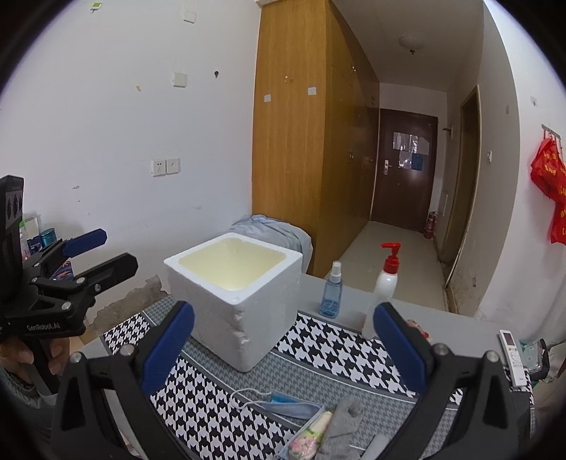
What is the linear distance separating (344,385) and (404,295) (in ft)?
5.718

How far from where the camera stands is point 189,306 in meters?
0.104

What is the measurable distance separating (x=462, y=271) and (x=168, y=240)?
2.269 meters

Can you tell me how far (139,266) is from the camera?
102.2 centimetres

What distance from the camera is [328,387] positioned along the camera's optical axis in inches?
11.32

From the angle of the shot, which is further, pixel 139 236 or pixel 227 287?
pixel 139 236

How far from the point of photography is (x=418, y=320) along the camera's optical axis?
418mm

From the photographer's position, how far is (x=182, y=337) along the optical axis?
0.295 feet

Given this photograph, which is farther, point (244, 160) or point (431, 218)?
point (431, 218)

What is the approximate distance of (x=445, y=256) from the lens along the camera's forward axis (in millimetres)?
2208

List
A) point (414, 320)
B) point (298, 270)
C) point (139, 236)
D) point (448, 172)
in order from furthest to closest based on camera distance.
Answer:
1. point (448, 172)
2. point (139, 236)
3. point (414, 320)
4. point (298, 270)

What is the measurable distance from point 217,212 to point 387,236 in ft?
8.325

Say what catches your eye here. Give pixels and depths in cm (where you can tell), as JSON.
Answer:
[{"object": "blue spray bottle", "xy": [331, 292], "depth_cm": 43.2}, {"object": "red-pump lotion bottle", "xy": [384, 288], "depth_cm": 34.2}, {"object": "floral packet", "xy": [308, 437]}, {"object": "white remote", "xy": [511, 356]}, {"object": "grey sock", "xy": [341, 430]}]

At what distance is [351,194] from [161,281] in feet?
6.313

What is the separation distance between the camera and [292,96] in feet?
4.177

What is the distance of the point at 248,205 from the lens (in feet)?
5.680

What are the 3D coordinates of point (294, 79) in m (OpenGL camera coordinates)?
(0.077, 1.140, -1.216)

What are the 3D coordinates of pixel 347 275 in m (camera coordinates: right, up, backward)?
(0.619, -0.334, -2.021)
